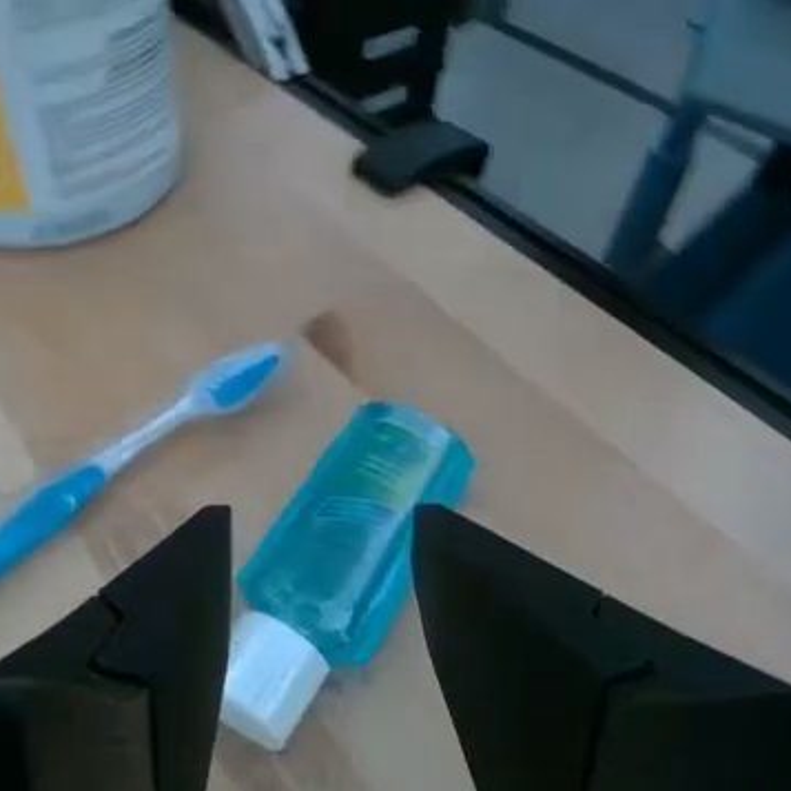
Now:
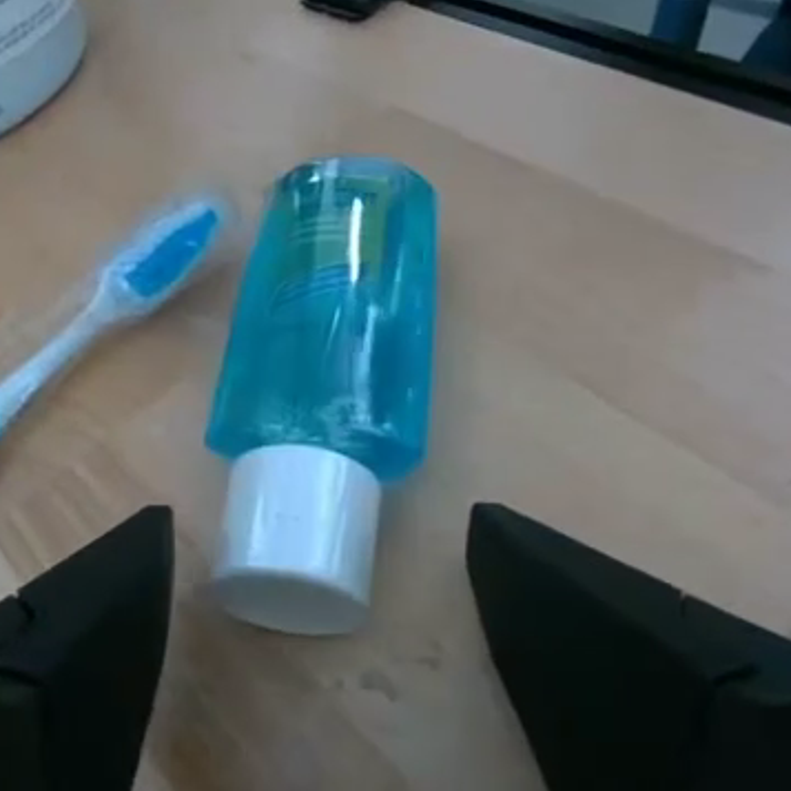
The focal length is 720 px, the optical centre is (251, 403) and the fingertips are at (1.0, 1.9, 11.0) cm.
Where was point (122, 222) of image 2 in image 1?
[205, 340]
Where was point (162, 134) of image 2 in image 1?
[234, 264]
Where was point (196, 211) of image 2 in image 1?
[266, 355]
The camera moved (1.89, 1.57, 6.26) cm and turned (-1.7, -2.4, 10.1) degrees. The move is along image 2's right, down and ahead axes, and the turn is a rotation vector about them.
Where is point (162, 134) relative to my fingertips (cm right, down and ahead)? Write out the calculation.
In image 1: (234, 264)
Lens distortion: small
Without the rotation = (234, 264) rotated by (1.7, 2.4, -10.1) degrees = (238, 244)
Disparity in y = 244 − 134 = 110 px
Pixels from centre = 244 − 403 = -159 px
Depth = (focal length × move down − pixels from centre × move ahead) / disparity = (720 × 1.57 − (-159) × 6.26) / 110 = (1130.4 − (-995.34)) / 110 = 2125.74 / 110 = 19.3 cm
Right of the camera = (x − centre x) × depth / focal length = (162 − 251) × 19.3 / 720 = -2.4 cm
Down from the camera = (y − centre y) × depth / focal length = (134 − 403) × 19.3 / 720 = -7.2 cm
Offset = (right, down, depth) − fingertips = (-2.4, -7.2, 19.3) − (1.0, 1.9, 11.0) = (-3.4, -9.1, 8.3) cm
If I closed now, would that point be between the fingertips? no
